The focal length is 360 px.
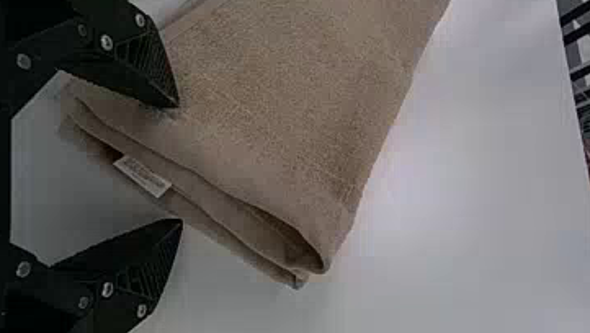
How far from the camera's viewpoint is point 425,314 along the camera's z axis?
0.258 meters

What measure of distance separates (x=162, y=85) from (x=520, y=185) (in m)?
0.396

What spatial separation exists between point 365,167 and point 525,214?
9.66 inches

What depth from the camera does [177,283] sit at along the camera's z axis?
183 millimetres

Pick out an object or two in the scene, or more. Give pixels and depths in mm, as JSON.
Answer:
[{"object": "brown towel", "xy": [283, 92], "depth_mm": 244}]

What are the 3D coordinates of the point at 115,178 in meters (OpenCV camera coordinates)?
(-0.093, 0.006, 0.186)

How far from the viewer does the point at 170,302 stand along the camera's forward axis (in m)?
0.178

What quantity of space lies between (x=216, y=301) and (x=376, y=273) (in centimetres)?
11.5

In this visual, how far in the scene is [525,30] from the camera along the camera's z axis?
588 millimetres

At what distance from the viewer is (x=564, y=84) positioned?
0.596m

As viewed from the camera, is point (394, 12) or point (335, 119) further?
point (394, 12)

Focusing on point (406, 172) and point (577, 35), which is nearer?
point (406, 172)

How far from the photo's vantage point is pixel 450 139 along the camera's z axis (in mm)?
354

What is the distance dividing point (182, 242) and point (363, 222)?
0.129 m

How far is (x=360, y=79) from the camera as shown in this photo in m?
0.287

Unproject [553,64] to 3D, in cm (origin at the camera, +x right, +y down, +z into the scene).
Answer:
(45.5, -18.0, 60.2)

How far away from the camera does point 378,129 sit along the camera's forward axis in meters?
0.272

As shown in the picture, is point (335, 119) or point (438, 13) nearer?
point (335, 119)
